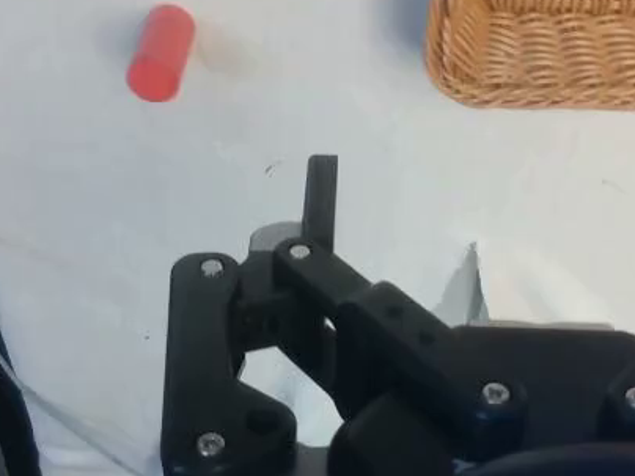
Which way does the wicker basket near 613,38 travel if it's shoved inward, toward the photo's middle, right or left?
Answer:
Left.
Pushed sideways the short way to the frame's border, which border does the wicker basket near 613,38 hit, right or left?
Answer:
Right.
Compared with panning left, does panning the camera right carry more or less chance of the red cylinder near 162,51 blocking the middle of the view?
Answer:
Less.
